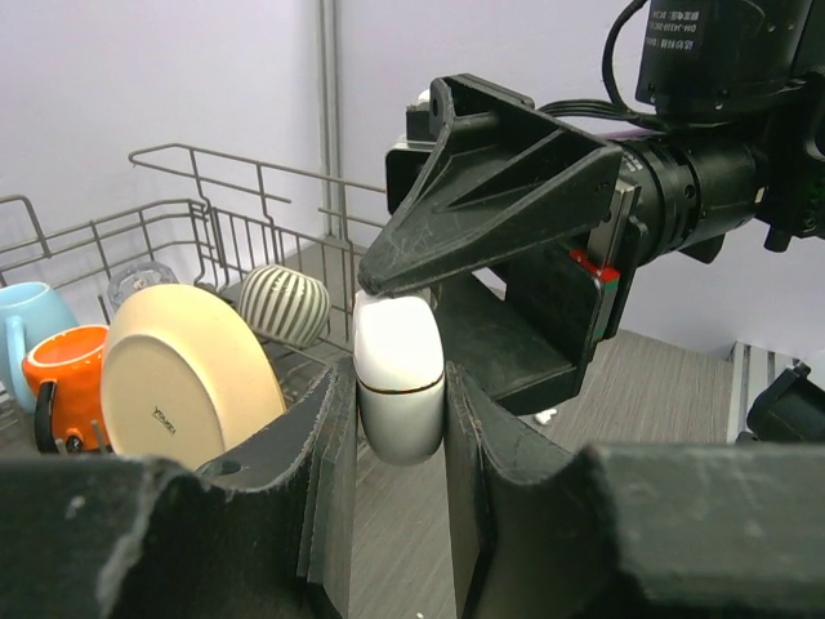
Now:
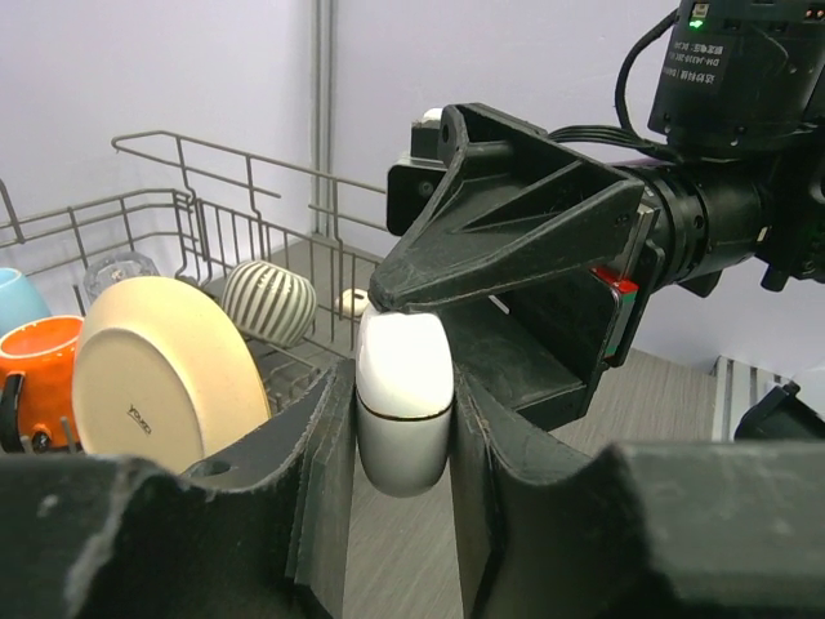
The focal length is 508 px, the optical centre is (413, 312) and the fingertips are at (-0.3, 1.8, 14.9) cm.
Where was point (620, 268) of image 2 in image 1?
[604, 251]
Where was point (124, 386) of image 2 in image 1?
[149, 389]
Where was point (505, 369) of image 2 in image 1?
[499, 355]
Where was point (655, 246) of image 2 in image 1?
[638, 222]
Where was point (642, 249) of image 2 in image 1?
[626, 225]
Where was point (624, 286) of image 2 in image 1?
[606, 275]
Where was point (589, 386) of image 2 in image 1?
[579, 368]
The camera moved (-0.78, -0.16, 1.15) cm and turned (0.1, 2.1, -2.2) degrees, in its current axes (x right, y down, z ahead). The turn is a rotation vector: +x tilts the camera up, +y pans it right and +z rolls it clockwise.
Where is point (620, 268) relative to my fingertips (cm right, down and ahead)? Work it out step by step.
Match in image 1: (604, 251)
Lens distortion: small
Corrected for the turn = (604, 251) rotated by (-0.1, -2.1, 2.2) degrees = (585, 260)
Shift in x = 585 - 620 = -35 px
Pixels from centre = 585 - 413 = 172 px
Depth = (focal length * move right - pixels from centre * move ahead) / shift = (508 * (-0.78) - 172 * 1.15) / (-35) = (-396.24 - 197.8) / (-35) = -594.04 / (-35) = 17.0 cm
Right of the camera = (x - centre x) * depth / focal length = (620 - 413) * 17.0 / 508 = 6.9 cm
Down from the camera = (y - centre y) * depth / focal length = (268 - 312) * 17.0 / 508 = -1.5 cm
Offset = (right, down, depth) - fingertips = (6.9, -1.5, 17.0) - (-0.3, 1.8, 14.9) = (7.2, -3.3, 2.1) cm
Between the fingers? no
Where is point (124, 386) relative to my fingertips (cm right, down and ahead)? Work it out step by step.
Match in image 1: (149, 389)
Lens distortion: small
Corrected for the turn = (149, 389) rotated by (-0.1, -2.1, 2.2) degrees = (122, 381)
Shift in y = 381 - 386 = -5 px, too small to triangulate
Depth by eye: about 33.4 cm
Right of the camera: about -19.3 cm
Down from the camera: about 4.9 cm
Offset = (right, down, depth) - fingertips = (-19.3, 4.9, 33.4) - (-0.3, 1.8, 14.9) = (-19.0, 3.1, 18.5) cm
Between the fingers? no
